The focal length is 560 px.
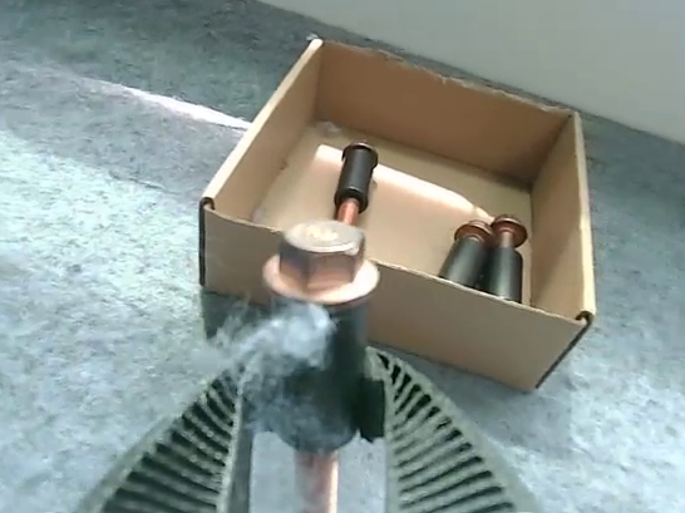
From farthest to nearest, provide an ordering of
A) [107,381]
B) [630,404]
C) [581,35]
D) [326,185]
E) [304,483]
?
[581,35]
[326,185]
[630,404]
[107,381]
[304,483]

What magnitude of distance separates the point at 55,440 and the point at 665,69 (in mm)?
420

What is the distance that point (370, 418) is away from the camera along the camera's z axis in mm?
113

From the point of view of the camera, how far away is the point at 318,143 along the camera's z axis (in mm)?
328

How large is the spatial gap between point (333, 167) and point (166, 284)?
0.387ft

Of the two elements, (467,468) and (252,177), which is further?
(252,177)

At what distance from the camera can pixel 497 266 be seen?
263mm

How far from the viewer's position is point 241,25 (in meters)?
0.419

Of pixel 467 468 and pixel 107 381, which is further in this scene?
pixel 107 381

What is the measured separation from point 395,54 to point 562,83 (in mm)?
126

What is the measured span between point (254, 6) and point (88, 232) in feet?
0.876

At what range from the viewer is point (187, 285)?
246mm

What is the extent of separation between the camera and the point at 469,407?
0.228 m

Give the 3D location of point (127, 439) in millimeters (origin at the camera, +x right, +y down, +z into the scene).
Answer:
(-74, 63, 196)

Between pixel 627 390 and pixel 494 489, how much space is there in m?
0.193

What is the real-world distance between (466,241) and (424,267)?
0.93 inches

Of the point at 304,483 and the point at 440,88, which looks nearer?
the point at 304,483

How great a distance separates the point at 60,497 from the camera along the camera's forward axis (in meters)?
0.181

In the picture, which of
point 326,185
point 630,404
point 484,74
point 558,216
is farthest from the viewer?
point 484,74

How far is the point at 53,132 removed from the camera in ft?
0.983

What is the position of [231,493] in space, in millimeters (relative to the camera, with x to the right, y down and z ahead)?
(-17, 36, 86)

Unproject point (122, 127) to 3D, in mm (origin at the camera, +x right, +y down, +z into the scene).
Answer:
(-120, -71, 313)

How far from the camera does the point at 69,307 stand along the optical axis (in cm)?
22.8
